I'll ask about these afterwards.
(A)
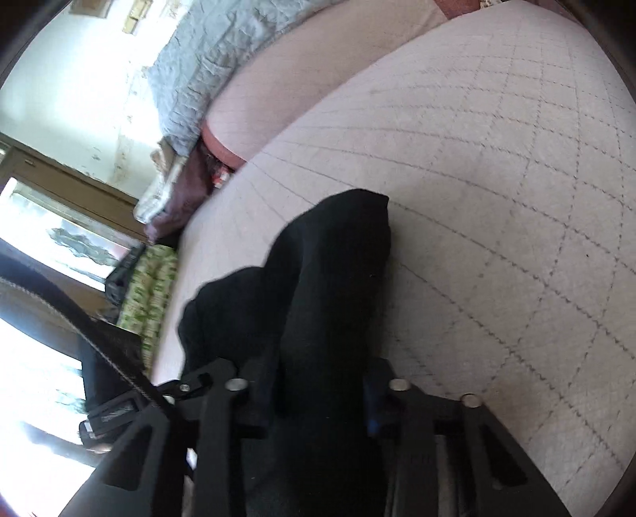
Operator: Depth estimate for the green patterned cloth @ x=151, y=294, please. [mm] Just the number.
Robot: 650
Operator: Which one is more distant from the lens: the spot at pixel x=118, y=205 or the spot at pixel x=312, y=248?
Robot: spot at pixel x=118, y=205
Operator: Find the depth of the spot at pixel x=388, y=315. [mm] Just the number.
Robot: 144
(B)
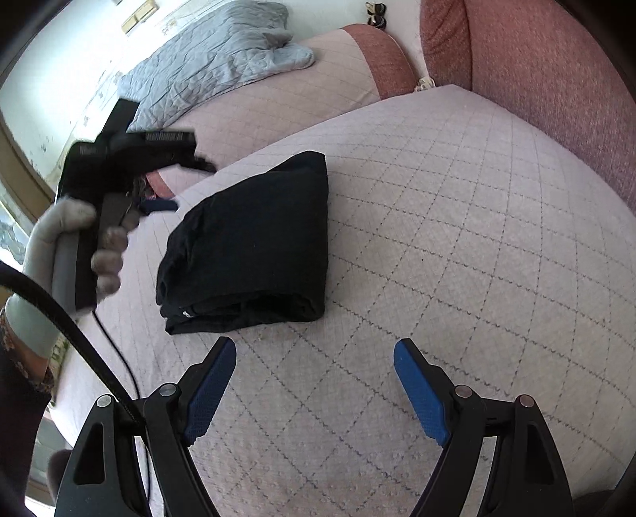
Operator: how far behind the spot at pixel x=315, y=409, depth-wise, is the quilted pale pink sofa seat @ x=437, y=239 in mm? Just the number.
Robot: 37
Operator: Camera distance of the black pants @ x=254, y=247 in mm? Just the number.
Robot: 183
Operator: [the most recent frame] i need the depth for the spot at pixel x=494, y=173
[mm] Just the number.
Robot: 185
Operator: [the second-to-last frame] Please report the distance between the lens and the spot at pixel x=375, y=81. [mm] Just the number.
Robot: 264
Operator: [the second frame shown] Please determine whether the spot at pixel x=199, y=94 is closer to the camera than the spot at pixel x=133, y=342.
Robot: Nope
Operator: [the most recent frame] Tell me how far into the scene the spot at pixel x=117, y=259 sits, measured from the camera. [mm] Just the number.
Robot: 148
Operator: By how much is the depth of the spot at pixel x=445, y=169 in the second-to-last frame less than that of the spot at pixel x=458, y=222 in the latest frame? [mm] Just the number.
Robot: 28
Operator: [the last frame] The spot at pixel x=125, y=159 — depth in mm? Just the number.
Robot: 137
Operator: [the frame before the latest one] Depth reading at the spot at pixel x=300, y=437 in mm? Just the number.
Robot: 84
